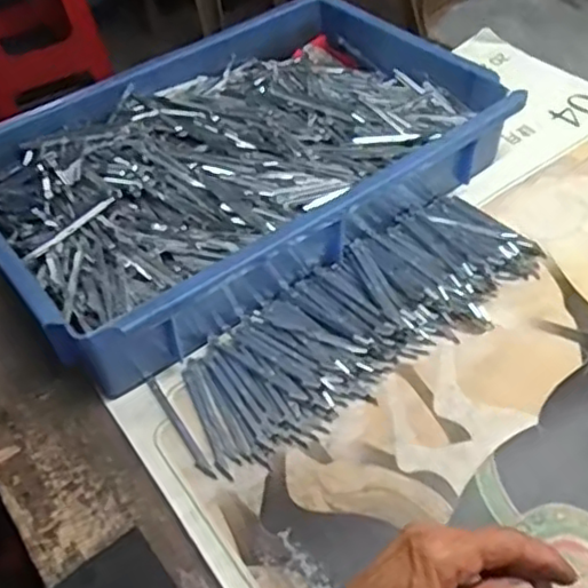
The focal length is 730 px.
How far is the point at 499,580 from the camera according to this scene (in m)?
0.35

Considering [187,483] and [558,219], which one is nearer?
[187,483]

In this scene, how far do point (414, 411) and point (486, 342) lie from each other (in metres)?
0.08

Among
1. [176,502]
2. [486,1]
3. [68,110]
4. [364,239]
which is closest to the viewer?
[176,502]

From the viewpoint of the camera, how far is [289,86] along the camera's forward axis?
2.232ft

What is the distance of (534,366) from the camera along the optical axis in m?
0.51

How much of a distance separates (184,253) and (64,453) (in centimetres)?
18.1

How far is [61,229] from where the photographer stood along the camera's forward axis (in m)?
0.60

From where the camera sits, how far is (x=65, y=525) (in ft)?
1.52

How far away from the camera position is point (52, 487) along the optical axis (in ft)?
1.58

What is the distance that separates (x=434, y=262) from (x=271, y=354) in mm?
145

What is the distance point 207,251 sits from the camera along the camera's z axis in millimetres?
589

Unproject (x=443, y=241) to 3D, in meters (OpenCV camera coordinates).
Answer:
(0.118, -0.041, 0.576)

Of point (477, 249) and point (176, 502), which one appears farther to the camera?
point (477, 249)

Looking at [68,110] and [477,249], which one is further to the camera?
[68,110]

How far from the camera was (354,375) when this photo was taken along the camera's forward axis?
50.9 centimetres

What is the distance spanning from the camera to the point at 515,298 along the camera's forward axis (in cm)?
54.8

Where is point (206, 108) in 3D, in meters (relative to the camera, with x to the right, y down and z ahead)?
(-0.081, -0.172, 0.662)

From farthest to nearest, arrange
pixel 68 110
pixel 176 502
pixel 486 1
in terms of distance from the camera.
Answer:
pixel 486 1
pixel 68 110
pixel 176 502

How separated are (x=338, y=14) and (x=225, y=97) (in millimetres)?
165

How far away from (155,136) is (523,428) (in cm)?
39.8

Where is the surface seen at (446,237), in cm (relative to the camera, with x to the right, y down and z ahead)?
(12.2, -4.5, 58.1)

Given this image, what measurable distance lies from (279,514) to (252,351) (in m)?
0.12
